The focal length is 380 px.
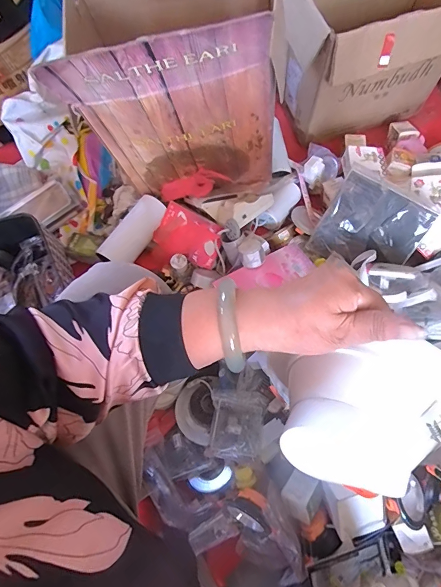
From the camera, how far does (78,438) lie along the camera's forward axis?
12.90 inches

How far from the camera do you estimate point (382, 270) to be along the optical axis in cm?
72.8

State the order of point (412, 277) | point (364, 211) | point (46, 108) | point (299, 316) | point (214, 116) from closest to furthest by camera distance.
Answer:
point (299, 316) < point (214, 116) < point (412, 277) < point (364, 211) < point (46, 108)

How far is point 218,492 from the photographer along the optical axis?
2.325 ft

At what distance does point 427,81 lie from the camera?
0.919 m

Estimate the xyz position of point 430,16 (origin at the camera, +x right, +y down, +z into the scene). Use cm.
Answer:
(41.3, -54.5, 72.2)

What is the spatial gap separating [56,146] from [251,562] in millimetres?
1017

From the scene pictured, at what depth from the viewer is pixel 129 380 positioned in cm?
30.2

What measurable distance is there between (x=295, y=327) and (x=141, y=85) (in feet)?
1.426

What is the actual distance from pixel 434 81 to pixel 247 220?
619 millimetres

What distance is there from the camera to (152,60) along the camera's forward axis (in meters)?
0.478

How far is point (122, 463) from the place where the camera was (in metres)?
0.411

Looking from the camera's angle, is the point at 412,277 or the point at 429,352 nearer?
the point at 429,352

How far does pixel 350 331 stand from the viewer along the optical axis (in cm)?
26.4

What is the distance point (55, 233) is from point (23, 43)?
0.432 meters

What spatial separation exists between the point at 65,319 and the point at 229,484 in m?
0.536

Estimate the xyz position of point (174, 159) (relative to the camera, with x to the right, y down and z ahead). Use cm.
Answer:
(-8.8, -25.8, 72.5)

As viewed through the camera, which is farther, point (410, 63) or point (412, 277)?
point (410, 63)

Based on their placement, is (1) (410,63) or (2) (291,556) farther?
(1) (410,63)

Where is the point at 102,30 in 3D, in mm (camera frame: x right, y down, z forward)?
(-206, -463, 662)

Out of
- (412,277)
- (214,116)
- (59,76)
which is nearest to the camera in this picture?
(59,76)

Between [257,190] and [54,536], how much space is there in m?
0.787

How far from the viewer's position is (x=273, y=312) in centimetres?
27.7
